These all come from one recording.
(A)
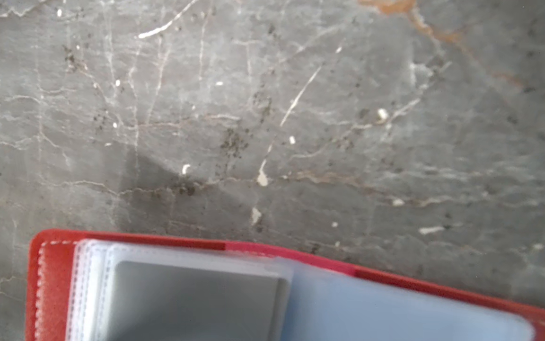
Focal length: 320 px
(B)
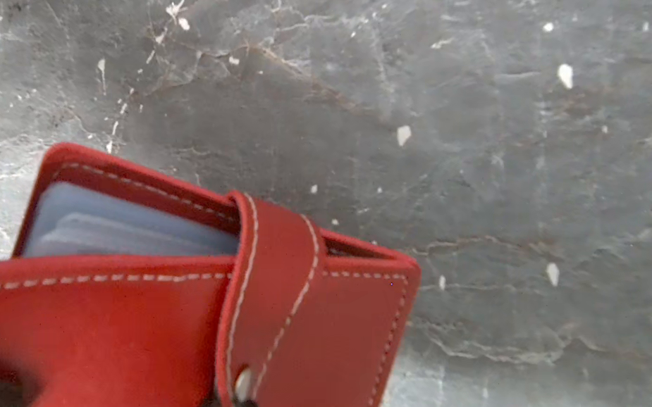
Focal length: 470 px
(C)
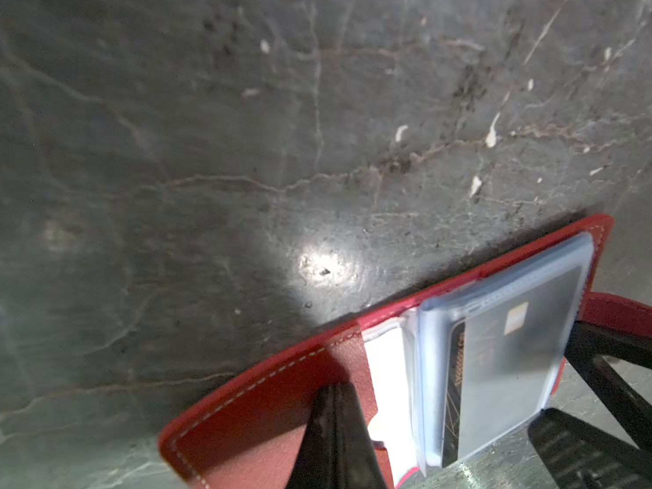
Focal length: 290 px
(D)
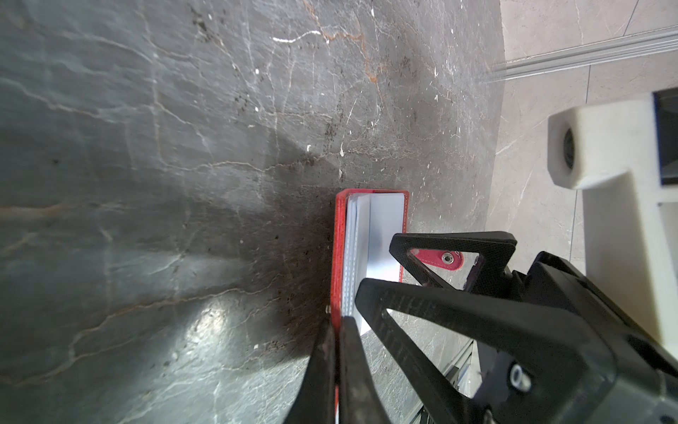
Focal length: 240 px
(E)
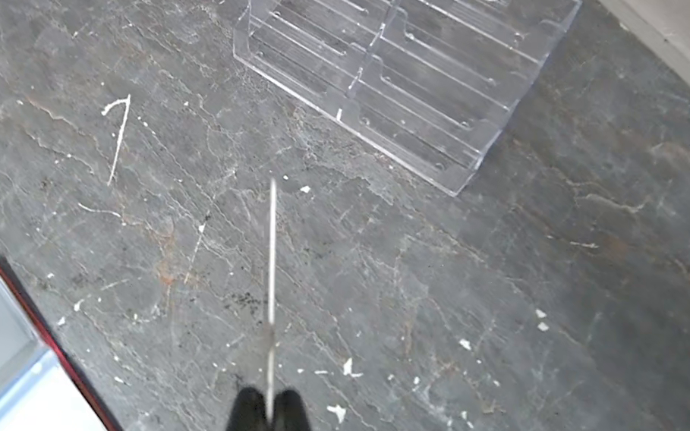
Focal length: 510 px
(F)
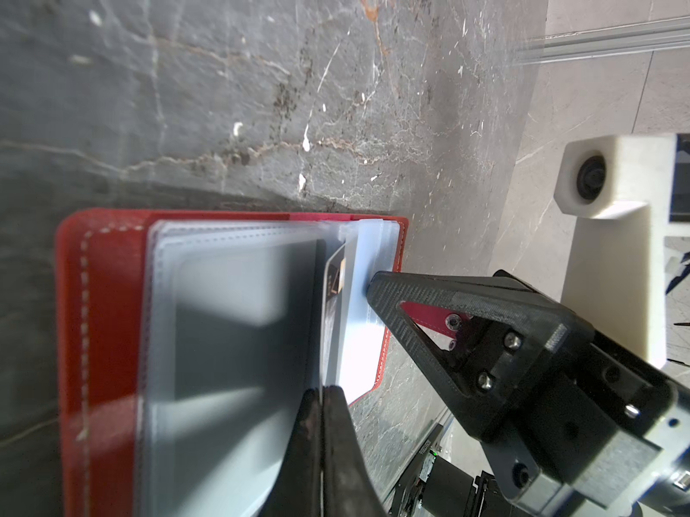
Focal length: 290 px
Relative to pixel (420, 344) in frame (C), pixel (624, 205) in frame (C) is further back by 0.02 m.
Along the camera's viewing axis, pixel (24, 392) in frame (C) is 0.07 m out.
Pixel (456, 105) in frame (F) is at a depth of 0.23 m.
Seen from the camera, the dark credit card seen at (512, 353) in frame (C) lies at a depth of 0.11 m.
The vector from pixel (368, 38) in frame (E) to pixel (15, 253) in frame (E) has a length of 0.30 m.
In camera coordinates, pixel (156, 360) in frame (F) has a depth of 0.06 m.
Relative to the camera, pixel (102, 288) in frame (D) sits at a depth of 0.07 m.
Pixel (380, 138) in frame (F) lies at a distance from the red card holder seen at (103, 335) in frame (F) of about 0.13 m.
